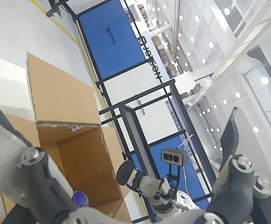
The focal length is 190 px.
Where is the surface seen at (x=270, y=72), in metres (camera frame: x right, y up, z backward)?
(3.797, 1.098, -4.988)

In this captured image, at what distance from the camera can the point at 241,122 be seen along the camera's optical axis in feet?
0.340

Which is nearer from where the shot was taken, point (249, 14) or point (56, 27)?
point (56, 27)

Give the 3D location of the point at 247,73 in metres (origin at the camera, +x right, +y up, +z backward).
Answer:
(3.432, 1.176, -5.511)

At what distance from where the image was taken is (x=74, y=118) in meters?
0.433

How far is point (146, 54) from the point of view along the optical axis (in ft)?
11.273

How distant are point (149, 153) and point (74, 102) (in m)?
1.013

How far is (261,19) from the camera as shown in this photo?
404.1cm

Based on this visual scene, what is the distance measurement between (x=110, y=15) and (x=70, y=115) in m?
3.728

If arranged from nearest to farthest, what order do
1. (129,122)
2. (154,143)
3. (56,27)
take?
(129,122) < (56,27) < (154,143)

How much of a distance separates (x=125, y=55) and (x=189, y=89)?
286.7cm

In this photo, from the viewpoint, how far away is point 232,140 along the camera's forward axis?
97 millimetres

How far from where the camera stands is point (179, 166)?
476mm

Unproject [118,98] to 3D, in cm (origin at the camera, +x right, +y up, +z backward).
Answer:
(-31.0, 25.0, -346.6)

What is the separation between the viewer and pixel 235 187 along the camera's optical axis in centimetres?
7.2

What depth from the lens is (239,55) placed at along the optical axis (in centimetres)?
545.8

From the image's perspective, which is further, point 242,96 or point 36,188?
point 242,96

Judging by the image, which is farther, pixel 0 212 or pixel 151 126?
pixel 151 126

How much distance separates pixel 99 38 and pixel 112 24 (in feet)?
1.248

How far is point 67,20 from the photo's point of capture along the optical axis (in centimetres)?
329.4

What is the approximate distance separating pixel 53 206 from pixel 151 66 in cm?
345.8

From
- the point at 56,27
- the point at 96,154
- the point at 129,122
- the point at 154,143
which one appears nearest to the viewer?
the point at 96,154

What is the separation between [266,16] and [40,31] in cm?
472.9
